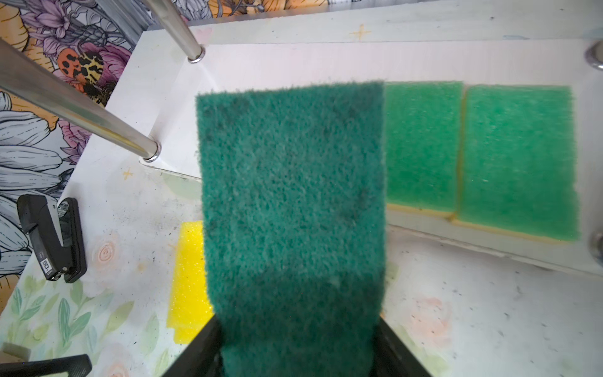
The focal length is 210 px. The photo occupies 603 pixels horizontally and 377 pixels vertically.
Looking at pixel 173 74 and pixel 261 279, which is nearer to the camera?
pixel 261 279

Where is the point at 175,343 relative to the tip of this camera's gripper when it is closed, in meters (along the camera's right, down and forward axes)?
(-0.147, 0.115, 0.165)

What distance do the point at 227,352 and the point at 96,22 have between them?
28.88 inches

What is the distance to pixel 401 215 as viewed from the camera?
18.7 cm

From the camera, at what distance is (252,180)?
0.243 ft

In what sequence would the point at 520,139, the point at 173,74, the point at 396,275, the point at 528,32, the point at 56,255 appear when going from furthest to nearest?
the point at 173,74 → the point at 56,255 → the point at 528,32 → the point at 396,275 → the point at 520,139

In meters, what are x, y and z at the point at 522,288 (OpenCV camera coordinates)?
(0.221, 0.080, 0.204)

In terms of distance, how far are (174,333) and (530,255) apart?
36.0 cm

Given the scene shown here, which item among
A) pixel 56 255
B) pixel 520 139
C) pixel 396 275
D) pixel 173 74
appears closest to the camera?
pixel 520 139

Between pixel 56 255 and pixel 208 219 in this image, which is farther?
pixel 56 255

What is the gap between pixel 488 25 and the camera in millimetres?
289

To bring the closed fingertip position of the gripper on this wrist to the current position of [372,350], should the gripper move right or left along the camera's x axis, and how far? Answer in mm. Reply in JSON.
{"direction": "right", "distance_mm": 29}

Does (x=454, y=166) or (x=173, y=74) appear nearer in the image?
(x=454, y=166)

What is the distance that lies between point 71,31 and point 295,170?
68.8 cm

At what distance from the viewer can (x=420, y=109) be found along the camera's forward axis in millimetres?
190

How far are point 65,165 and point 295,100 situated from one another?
0.648 metres

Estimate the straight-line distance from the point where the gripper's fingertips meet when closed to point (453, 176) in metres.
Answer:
0.162

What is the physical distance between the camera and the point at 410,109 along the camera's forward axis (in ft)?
0.631

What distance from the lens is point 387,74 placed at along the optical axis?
233mm

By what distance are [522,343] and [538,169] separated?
15.3 centimetres

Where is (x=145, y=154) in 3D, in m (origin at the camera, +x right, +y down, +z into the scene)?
(-0.200, -0.057, 0.280)

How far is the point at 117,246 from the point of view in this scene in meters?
0.347

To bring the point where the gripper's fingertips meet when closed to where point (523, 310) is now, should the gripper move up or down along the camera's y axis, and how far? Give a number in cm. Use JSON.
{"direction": "down", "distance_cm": 4.8}

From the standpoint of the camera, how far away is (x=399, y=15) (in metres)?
0.333

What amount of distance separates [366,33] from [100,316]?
58.4 cm

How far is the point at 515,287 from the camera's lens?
0.205 m

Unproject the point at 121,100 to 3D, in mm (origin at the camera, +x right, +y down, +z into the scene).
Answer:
(-379, -202, 458)
